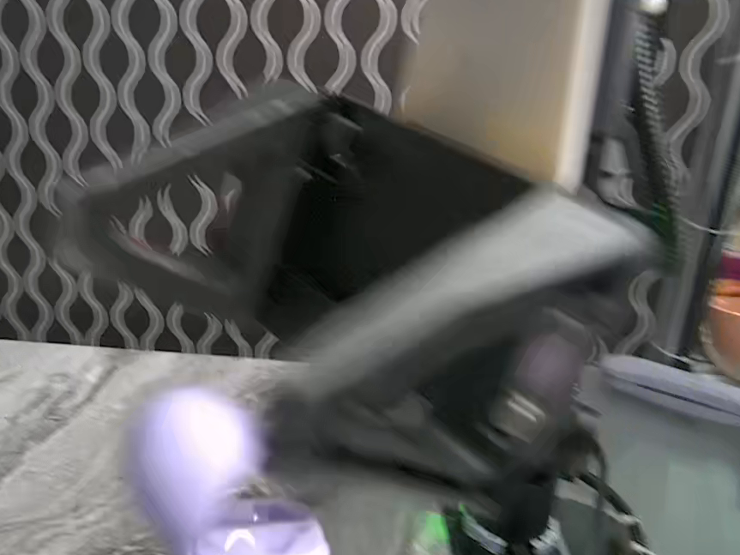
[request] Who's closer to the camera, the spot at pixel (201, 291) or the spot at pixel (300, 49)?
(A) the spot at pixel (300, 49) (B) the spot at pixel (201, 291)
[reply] (B) the spot at pixel (201, 291)
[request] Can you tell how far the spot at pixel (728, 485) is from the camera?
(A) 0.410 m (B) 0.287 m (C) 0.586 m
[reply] (C) 0.586 m
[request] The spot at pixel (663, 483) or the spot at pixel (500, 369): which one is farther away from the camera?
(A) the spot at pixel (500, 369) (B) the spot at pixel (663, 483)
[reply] (B) the spot at pixel (663, 483)
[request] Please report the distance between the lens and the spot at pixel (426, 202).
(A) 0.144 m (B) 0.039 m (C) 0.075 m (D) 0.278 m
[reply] (A) 0.144 m
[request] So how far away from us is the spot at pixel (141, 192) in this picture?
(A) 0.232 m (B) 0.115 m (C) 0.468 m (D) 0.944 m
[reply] (B) 0.115 m
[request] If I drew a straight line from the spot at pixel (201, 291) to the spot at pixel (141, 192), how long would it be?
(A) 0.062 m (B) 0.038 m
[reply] (B) 0.038 m
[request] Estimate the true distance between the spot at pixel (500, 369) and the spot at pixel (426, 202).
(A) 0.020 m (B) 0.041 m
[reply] (B) 0.041 m
